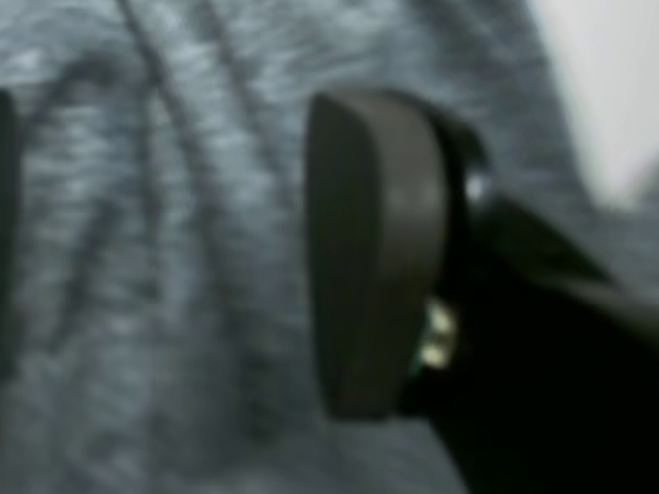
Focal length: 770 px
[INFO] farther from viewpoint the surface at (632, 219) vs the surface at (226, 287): surface at (632, 219)
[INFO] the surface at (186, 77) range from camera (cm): 14.4
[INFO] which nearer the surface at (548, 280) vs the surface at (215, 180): surface at (548, 280)
